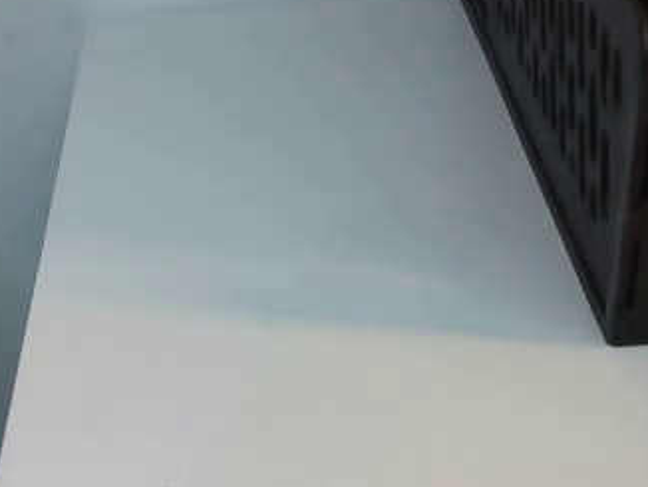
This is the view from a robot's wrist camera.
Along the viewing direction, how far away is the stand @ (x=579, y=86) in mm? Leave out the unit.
407
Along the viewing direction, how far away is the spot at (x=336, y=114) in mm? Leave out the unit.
515
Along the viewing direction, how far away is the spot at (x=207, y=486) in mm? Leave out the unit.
349
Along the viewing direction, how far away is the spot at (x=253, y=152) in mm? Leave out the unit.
496
